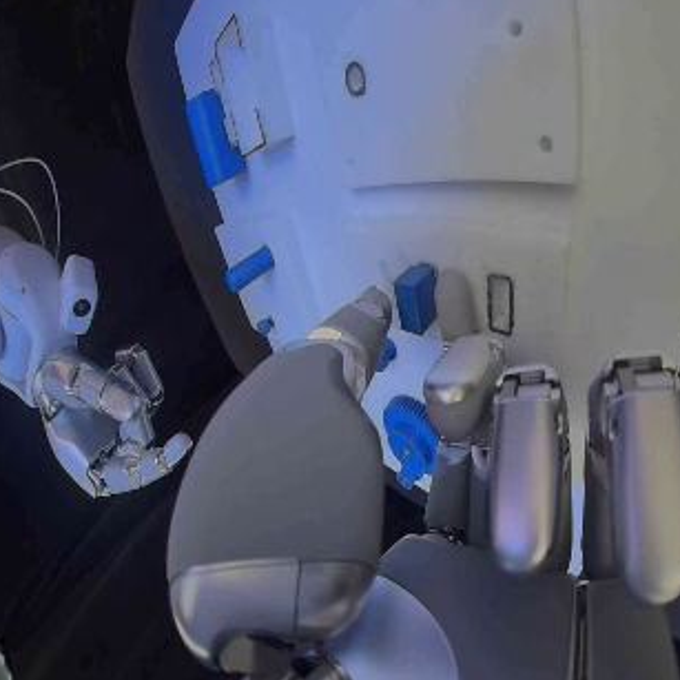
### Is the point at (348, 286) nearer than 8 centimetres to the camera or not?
Nope.

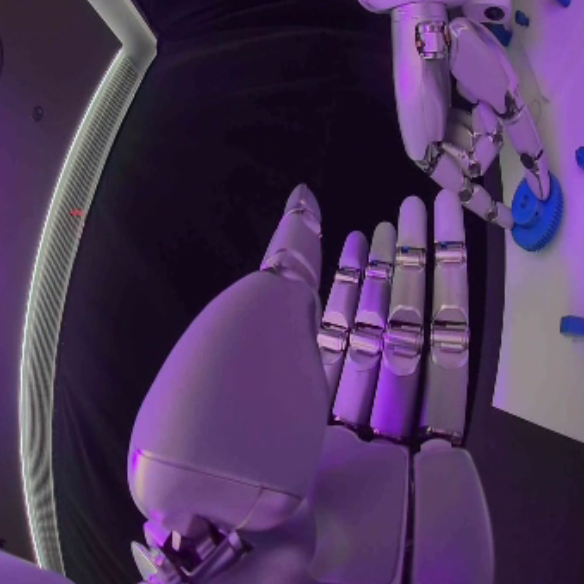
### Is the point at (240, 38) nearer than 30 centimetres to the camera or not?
Nope.

